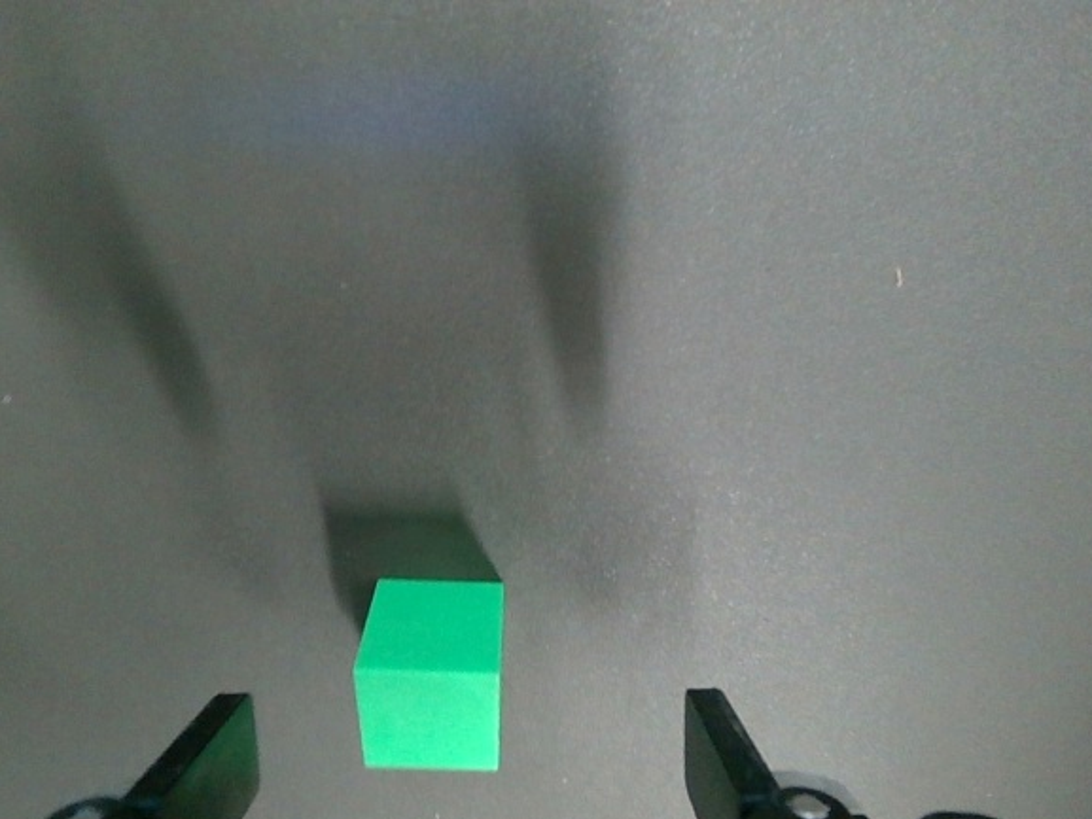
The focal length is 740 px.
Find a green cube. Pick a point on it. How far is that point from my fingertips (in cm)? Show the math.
Where the fingertips would meet: pixel (472, 739), depth ≈ 16.4 cm
Green cube: pixel (432, 678), depth ≈ 17.2 cm
Ahead = object depth − fingertip depth = 17.2 − 16.4 = 0.8 cm
Right of the fingertips ≈ -1.0 cm
Down from the fingertips ≈ -1.1 cm
Straight-line distance = √(ahead² + right² + down²) = √(0.8² + (-1.0)² + (-1.1)²) = 1.7 cm
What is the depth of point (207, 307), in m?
0.161
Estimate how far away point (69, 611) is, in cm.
20.3
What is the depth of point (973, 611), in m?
0.202
